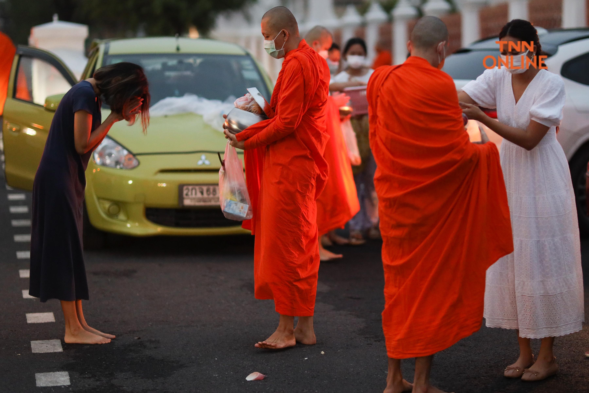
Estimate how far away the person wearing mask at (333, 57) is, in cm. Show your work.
Endpoints: (334, 42), (331, 76)
Real size ≈ 32.8 cm
Size in pixels = √((334 − 331)² + (76 − 42)²) = 34 px
Focal length ≈ 840 px
Distance from the camera = focal length × real size ÷ size in pixels = 840 × 32.8 ÷ 34 = 810.4 cm
